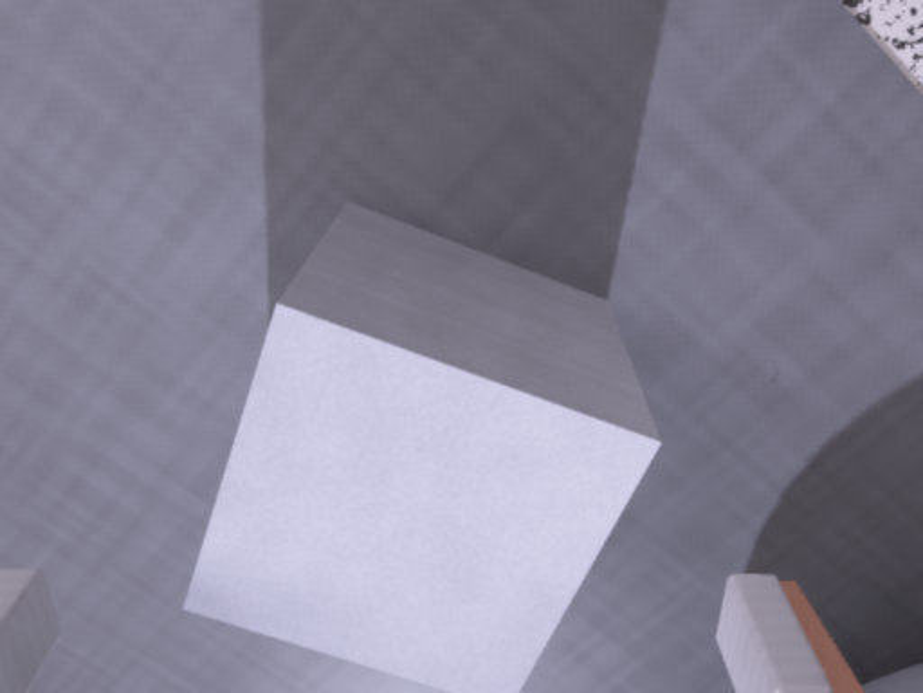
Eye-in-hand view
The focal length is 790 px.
Input: aligned with the surface at x=420, y=645 within 4 centimetres? (Y/N)
Output: Y
Input: What's the approach-axis offset to the block from the fingertips, in cm? Tell me briefly.
Output: 1.3 centimetres forward.
Input: Quick one: lateral offset from the jaws to the block, in cm? Tell me briefly.
Output: From here, 0.5 centimetres to the right.
Input: Please estimate the fingertips' distance from the surface at x=849, y=203. In cm, please. Tell me briefly.
Output: approx 11.3 centimetres
Input: How far is it, along the gripper's heading, from the fingertips to the surface at x=420, y=645, in cm? Tell me briefly.
Output: The surface at x=420, y=645: 1.1 centimetres.
Input: Move the end effector until it points at the surface at x=849, y=338 — how far in each direction, sideways and vertical, in cm? Tell me briefly.
Output: Approximately 9.0 centimetres to the right and 0.9 centimetres up.
Input: Using the camera on the wrist, should the hand be nudged up or down to point right at the block? Tell me briefly.
Output: Up, in the image.
